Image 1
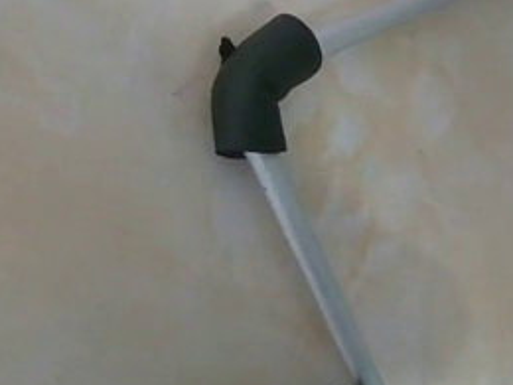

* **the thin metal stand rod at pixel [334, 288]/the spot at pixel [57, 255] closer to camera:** The spot at pixel [57, 255]
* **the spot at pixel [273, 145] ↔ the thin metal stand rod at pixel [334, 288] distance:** 2.8 cm
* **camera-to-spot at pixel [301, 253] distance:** 14.8 cm
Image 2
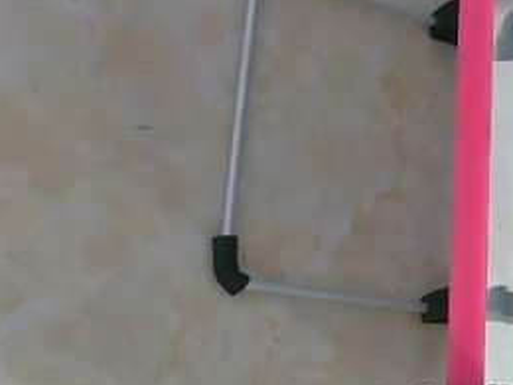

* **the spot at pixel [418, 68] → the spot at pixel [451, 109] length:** 2.9 cm
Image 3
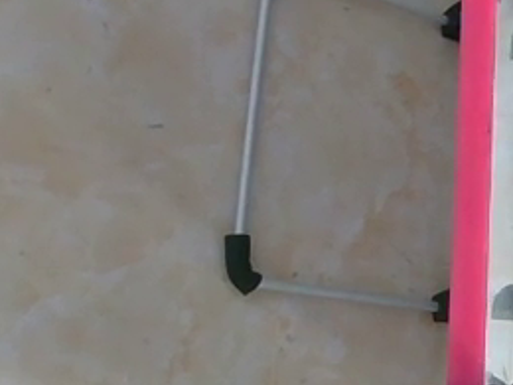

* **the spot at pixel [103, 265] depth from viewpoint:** 35.8 cm
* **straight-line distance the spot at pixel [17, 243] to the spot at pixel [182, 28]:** 11.4 cm
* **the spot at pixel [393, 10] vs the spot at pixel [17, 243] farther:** The spot at pixel [393, 10]
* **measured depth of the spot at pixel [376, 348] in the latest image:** 39.2 cm
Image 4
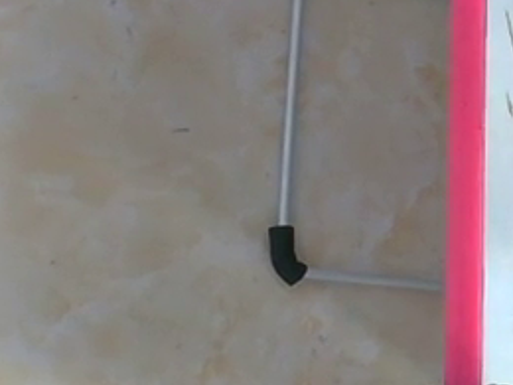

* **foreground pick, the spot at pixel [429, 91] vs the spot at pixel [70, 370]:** The spot at pixel [70, 370]
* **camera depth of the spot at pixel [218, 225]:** 37.0 cm
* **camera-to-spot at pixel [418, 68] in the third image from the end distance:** 43.7 cm
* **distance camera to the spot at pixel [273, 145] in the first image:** 14.2 cm
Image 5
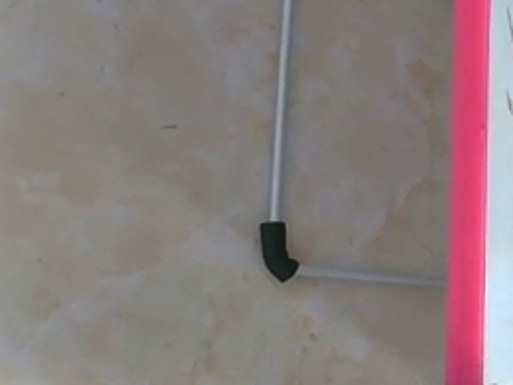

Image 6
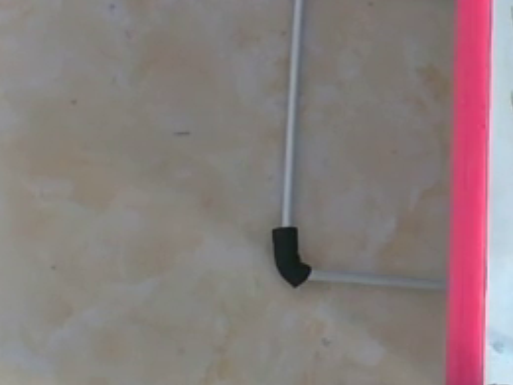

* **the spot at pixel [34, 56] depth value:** 36.2 cm
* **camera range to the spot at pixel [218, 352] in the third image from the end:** 35.9 cm
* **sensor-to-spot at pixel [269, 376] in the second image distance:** 37.5 cm
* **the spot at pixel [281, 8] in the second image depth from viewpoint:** 41.3 cm
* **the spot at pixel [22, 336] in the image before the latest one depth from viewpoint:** 33.9 cm
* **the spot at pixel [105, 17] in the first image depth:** 13.6 cm
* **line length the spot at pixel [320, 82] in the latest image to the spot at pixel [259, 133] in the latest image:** 3.9 cm
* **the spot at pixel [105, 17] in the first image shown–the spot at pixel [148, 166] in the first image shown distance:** 2.2 cm
